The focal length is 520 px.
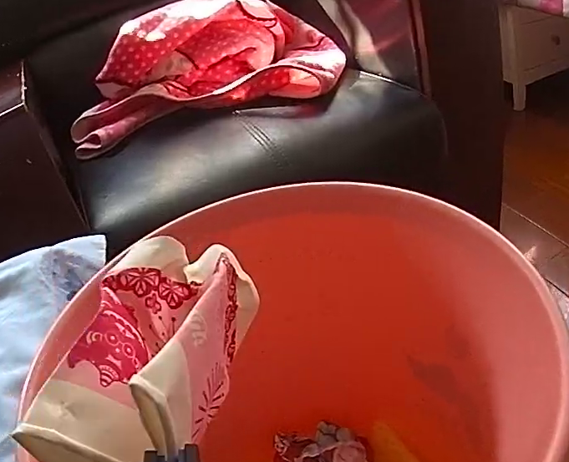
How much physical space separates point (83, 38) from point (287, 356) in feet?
2.847

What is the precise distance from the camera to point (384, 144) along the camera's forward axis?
746 millimetres

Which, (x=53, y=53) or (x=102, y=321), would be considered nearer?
(x=102, y=321)

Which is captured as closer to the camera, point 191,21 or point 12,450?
point 12,450

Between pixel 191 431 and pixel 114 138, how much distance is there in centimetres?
74.8

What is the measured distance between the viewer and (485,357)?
0.802ft

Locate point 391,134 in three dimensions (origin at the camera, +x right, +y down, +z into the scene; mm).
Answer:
(162, -145, 751)

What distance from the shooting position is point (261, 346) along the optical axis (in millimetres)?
318

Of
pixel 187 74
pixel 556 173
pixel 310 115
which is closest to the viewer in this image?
pixel 310 115

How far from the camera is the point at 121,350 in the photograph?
0.137 meters

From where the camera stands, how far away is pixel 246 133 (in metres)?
0.758

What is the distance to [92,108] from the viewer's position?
85.0 cm

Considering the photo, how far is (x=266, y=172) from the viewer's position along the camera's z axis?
701mm

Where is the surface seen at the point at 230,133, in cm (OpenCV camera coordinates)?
(-7.7, -14.8, 76.8)

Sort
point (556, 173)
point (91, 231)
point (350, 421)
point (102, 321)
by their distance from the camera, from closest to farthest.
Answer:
point (102, 321) < point (350, 421) < point (91, 231) < point (556, 173)

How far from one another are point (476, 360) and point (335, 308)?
9.3 centimetres

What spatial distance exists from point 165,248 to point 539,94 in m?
1.751

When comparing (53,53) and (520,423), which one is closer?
(520,423)

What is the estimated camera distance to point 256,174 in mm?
699

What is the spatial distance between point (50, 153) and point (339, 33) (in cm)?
59.8

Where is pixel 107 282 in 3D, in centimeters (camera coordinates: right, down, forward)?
(-5.7, 1.6, 15.8)

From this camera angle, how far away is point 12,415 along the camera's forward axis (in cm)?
21.6

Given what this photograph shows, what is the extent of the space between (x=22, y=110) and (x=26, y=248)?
0.178 metres
